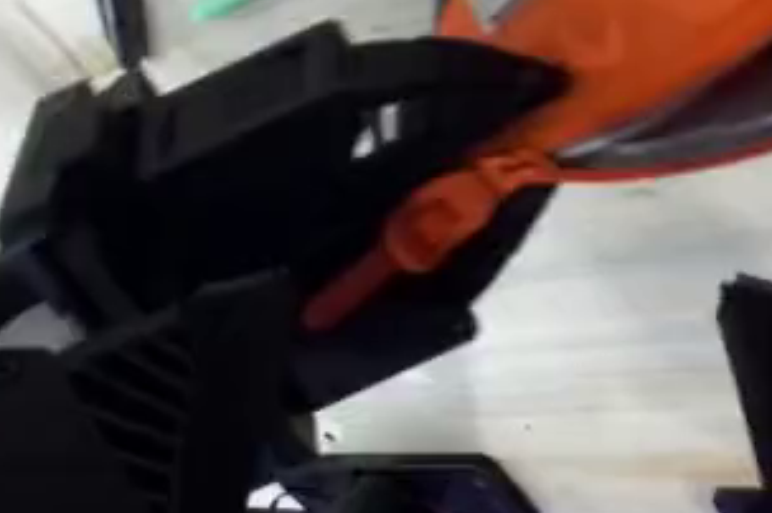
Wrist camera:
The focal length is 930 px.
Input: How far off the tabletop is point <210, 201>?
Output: About 14.1 cm.
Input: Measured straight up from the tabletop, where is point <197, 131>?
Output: About 13.1 cm.
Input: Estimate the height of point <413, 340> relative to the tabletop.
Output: About 13.1 cm.
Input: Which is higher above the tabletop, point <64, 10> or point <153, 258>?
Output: Point <153, 258>.
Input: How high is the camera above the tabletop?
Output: About 25.5 cm.
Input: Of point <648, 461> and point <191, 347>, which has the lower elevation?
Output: Point <648, 461>.
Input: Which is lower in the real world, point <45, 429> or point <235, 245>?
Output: Point <235, 245>.
